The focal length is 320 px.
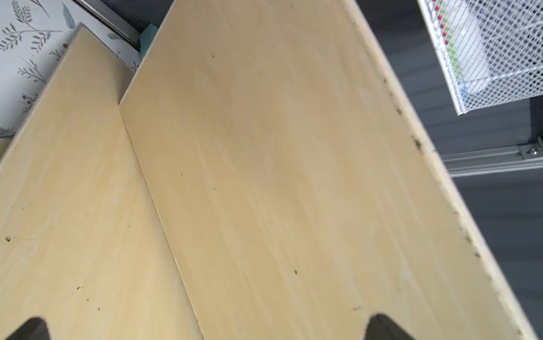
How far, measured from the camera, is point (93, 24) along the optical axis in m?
0.382

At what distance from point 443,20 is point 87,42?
343 mm

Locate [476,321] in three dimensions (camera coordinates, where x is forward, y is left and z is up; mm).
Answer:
(175, -89, -63)

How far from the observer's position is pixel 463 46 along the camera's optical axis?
32.5 cm

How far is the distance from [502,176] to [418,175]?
665 millimetres

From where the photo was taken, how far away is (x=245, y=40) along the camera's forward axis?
8.57 inches

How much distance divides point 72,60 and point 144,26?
187mm

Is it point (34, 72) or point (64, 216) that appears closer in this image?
point (64, 216)

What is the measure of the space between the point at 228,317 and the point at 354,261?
17.5cm

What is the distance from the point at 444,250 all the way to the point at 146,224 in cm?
29.6

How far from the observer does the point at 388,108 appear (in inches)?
6.77

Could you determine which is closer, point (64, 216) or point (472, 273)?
point (472, 273)

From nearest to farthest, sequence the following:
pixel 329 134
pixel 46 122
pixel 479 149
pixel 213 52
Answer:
pixel 329 134 < pixel 213 52 < pixel 46 122 < pixel 479 149

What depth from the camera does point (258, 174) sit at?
0.247 metres

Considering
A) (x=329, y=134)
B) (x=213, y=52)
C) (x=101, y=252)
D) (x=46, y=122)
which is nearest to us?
(x=329, y=134)

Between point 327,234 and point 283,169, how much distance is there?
48mm

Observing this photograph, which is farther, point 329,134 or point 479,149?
point 479,149

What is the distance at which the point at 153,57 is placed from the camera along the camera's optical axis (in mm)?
291

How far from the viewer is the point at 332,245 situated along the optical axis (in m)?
0.219

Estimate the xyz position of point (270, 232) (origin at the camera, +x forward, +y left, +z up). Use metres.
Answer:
(0.255, 0.004, -0.043)

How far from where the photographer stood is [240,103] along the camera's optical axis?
23.8 cm

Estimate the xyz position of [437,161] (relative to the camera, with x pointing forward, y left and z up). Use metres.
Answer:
(0.168, -0.072, 0.004)

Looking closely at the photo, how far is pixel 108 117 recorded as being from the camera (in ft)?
1.092
